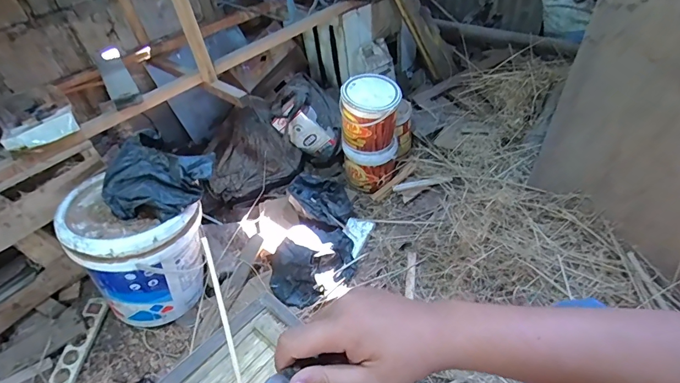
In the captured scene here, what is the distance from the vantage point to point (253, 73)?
1617mm

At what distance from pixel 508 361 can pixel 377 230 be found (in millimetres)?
904

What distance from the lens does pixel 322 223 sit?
117.7cm

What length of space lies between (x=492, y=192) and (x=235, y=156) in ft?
2.932

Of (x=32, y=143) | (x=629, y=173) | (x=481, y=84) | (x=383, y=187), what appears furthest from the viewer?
(x=481, y=84)

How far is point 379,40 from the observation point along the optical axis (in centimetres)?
161.7

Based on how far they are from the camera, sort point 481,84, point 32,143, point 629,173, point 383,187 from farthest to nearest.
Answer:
point 481,84 > point 383,187 > point 629,173 > point 32,143

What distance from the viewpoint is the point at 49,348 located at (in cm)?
98.8

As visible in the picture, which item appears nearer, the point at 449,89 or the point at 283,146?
the point at 283,146

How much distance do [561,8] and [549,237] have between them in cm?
112.2

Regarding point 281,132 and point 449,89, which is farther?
point 449,89

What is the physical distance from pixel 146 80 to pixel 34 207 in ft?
2.584

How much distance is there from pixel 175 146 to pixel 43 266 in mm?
745

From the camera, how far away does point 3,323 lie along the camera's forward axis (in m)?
1.027

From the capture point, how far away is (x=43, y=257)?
1.017 m

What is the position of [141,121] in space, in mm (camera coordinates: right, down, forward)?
(-765, -269, 1495)

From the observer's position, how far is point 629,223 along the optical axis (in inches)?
40.33

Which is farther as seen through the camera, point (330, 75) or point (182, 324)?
point (330, 75)

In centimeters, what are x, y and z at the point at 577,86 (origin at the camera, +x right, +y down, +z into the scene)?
(62.8, -27.9, 102.5)

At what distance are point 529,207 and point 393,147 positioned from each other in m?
0.462

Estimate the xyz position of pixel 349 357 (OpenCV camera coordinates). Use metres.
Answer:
(0.007, 0.130, 0.305)

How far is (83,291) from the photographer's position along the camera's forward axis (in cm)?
109.4

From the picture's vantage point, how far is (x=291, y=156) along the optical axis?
1444 mm
